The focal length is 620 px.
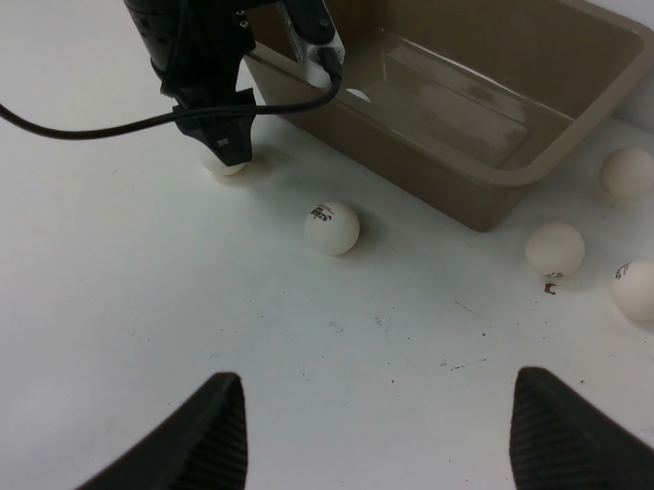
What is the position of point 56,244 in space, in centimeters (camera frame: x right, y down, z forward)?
(-20.3, 0.0, 48.0)

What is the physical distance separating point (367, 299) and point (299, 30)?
18.5 centimetres

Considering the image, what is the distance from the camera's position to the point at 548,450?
0.096 meters

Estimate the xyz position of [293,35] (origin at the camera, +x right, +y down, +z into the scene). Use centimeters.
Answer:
(-2.1, -13.0, 38.6)

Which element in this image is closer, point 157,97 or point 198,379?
point 198,379

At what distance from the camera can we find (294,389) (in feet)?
1.302

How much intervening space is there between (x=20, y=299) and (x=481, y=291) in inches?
12.84

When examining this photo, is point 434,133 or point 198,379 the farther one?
point 434,133

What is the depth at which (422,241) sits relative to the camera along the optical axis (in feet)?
1.536

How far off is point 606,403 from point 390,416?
0.137 meters

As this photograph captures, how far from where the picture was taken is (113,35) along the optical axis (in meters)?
0.651

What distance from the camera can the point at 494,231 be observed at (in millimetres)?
473

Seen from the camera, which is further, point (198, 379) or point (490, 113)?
point (490, 113)

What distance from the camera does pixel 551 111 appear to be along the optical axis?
0.556 m

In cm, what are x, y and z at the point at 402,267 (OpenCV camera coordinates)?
(5.6, 1.6, 45.5)

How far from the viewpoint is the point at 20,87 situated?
1.973ft

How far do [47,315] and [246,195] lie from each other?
0.554ft

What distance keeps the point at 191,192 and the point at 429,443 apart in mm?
274

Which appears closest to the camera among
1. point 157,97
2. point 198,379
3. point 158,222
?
point 198,379

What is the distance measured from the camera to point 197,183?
515 millimetres

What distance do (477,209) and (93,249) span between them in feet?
0.940

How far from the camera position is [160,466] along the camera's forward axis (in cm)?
8.4

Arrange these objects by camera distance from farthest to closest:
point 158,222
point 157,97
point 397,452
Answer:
point 157,97, point 158,222, point 397,452
